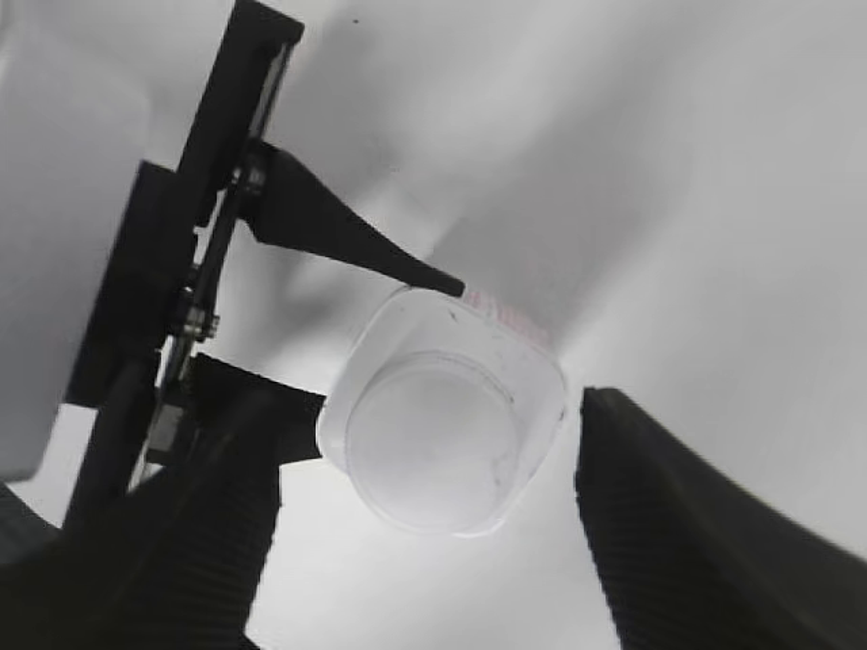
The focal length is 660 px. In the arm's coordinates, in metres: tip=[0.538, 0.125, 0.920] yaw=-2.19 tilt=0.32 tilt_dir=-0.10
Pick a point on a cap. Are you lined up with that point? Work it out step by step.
Cap: pixel (431, 439)
Spot straight below the gripper: (448, 397)
Error right in the image ≈ -0.004 m
Error up in the image ≈ -0.010 m
Image right, in the arm's axes = (cos(yaw), sin(yaw)) = (cos(-2.19), sin(-2.19)) = (-0.580, -0.814)
Image up, in the arm's axes = (-sin(yaw), cos(yaw)) = (0.814, -0.580)
Move = error right * image right + error up * image up = -0.004 * (-0.580, -0.814) + (-0.010) * (0.814, -0.580) = (-0.006, 0.009) m
Goal = tip + move = (0.538, 0.125) + (-0.006, 0.009) = (0.532, 0.134) m
Distance to move = sqrt((-0.006)^2 + 0.009^2) = 0.011 m
Lined up (within 0.02 m)? 0.011 < 0.02, so yes
